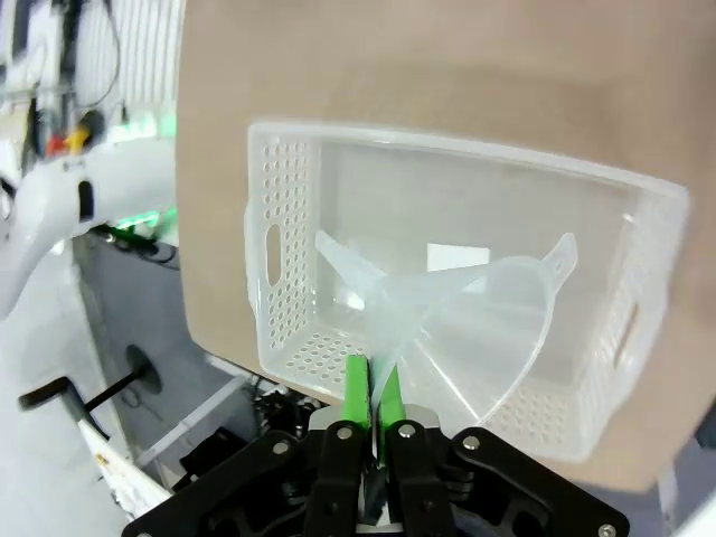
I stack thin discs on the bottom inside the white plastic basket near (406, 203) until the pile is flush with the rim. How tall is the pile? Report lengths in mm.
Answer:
75
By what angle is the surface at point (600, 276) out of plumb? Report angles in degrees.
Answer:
89
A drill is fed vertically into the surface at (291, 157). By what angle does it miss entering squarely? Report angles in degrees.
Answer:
87
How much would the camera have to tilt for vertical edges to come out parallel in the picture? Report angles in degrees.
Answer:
57
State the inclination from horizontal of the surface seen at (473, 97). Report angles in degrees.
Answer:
0
